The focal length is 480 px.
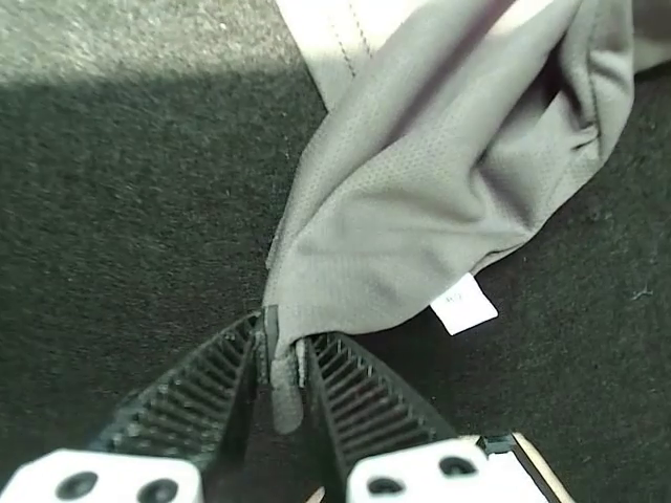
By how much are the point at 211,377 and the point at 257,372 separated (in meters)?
0.018

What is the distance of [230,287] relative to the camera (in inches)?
6.37

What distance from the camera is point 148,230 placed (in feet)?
0.515

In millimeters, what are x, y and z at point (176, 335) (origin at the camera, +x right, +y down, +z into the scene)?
(-52, 32, 168)

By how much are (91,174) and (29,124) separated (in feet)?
0.077

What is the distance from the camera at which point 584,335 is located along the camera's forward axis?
14.7 centimetres

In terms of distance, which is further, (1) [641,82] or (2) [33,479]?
(1) [641,82]

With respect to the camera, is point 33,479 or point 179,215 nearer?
point 33,479

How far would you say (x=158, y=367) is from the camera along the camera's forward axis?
0.562 feet

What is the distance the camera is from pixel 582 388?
15.2 centimetres

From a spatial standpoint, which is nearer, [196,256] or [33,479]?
[33,479]

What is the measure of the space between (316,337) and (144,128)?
84mm

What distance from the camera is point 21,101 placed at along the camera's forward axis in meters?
0.147

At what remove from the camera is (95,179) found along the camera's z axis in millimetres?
152

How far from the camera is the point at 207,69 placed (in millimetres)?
141

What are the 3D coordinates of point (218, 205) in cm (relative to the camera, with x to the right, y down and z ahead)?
(-3.4, -1.3, 15.4)

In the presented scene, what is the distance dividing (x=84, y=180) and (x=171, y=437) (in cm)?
10.1

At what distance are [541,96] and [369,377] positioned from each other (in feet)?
0.287

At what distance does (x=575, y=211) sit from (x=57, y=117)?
0.159 m

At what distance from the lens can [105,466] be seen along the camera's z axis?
0.071m

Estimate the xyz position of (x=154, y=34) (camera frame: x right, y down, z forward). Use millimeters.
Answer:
(-49, -61, 139)
